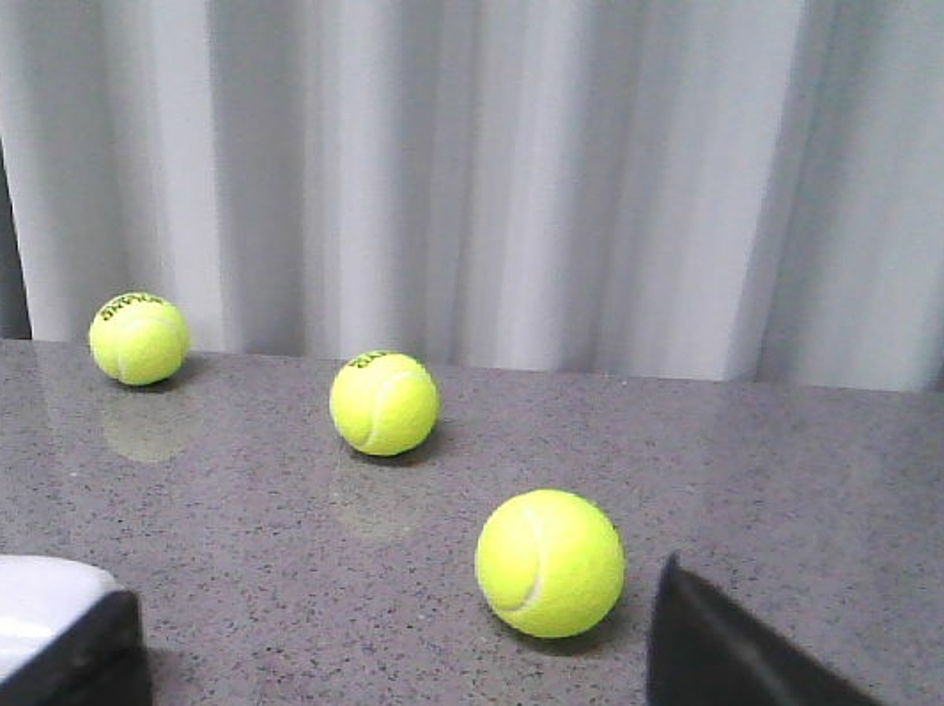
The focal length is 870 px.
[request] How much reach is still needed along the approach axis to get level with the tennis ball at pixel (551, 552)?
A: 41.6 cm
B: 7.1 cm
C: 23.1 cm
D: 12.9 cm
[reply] C
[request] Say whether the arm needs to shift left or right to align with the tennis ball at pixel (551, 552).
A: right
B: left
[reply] A
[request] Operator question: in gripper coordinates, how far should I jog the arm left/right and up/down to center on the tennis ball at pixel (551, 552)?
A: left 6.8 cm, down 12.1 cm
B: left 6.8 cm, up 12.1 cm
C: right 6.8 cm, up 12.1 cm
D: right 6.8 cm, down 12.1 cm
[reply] D
